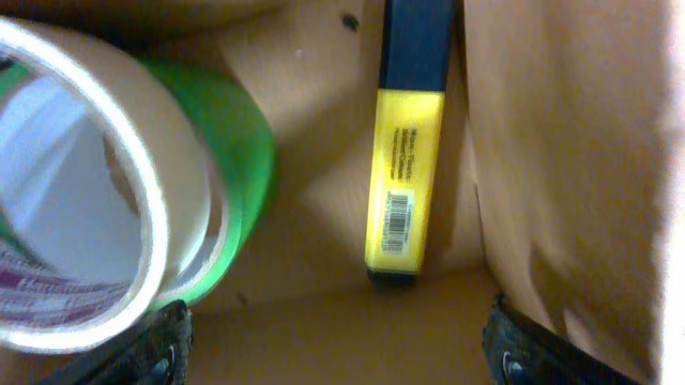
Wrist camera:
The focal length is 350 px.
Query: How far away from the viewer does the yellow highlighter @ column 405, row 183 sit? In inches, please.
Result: Maybe 5.6 inches.
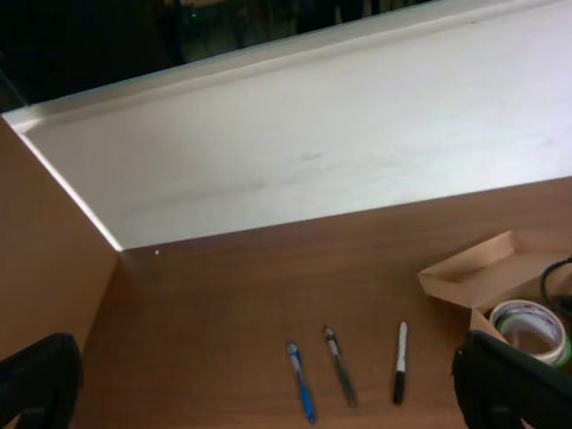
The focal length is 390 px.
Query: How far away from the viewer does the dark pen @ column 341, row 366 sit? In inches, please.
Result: Maybe 24.9 inches.
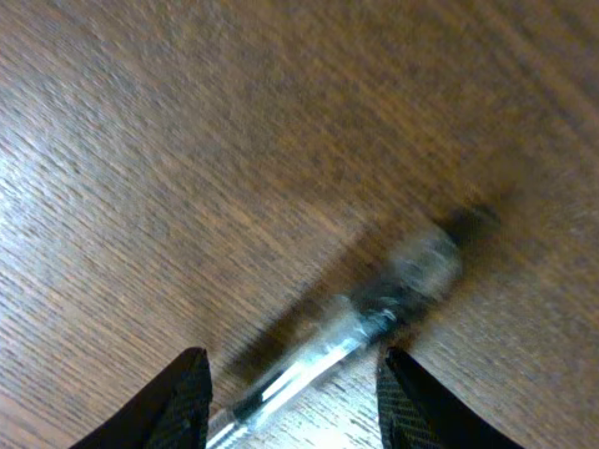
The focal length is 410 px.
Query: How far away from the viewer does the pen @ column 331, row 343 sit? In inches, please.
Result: Maybe 3.8 inches.
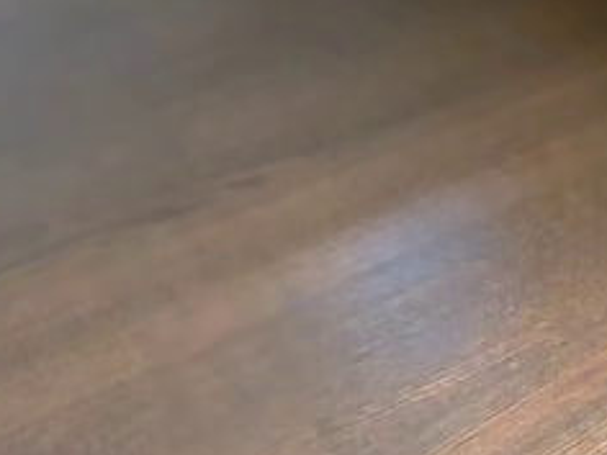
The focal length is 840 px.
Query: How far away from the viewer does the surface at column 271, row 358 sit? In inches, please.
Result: Maybe 17.6 inches.
